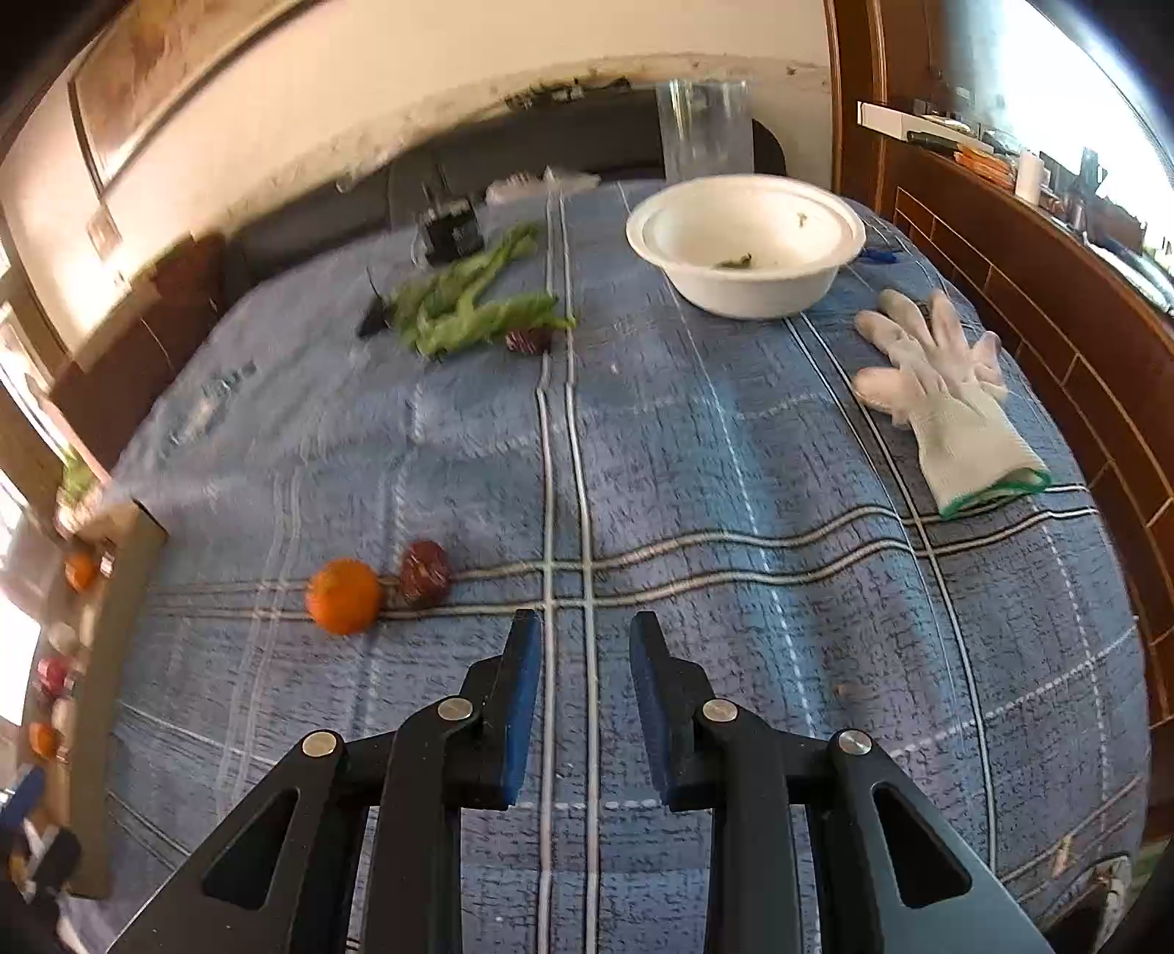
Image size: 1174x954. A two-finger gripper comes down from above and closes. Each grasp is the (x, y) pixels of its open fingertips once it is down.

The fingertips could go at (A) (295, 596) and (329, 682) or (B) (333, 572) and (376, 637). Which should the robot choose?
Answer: B

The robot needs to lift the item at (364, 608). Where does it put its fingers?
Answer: [[328, 553], [382, 663]]

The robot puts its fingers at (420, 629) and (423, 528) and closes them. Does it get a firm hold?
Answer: Yes

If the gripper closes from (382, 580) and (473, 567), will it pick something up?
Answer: No

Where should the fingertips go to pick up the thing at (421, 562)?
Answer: [[425, 648], [426, 512]]

